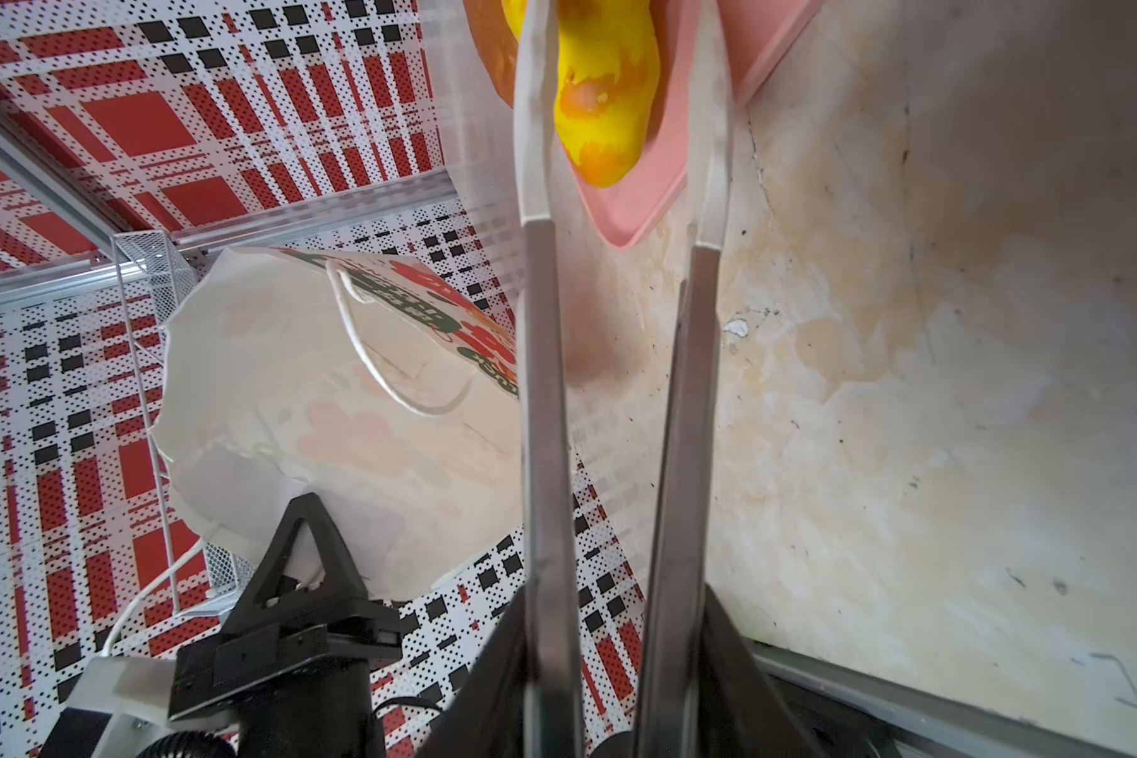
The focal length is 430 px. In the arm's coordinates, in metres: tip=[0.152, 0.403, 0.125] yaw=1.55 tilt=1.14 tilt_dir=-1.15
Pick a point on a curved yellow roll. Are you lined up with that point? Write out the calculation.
Curved yellow roll: pixel (604, 79)
Going straight down, the gripper lands at: (932, 412)
Gap right in the image: about -0.135 m
Gap up in the image: about 0.052 m
Image right, in the arm's axes = (cos(yaw), sin(yaw)) = (cos(1.55), sin(1.55)) = (0.021, 1.000)
Image up, in the arm's axes = (-sin(yaw), cos(yaw)) = (-1.000, 0.021)
Move = gap right * image right + gap up * image up = -0.135 * (0.021, 1.000) + 0.052 * (-1.000, 0.021) = (-0.055, -0.134) m
New position = tip + move = (0.152, 0.403) + (-0.055, -0.134) = (0.097, 0.269) m
Distance to move = sqrt((-0.055)^2 + (-0.134)^2) = 0.145 m
Lined up (within 0.02 m)? 0.145 >= 0.02, so no
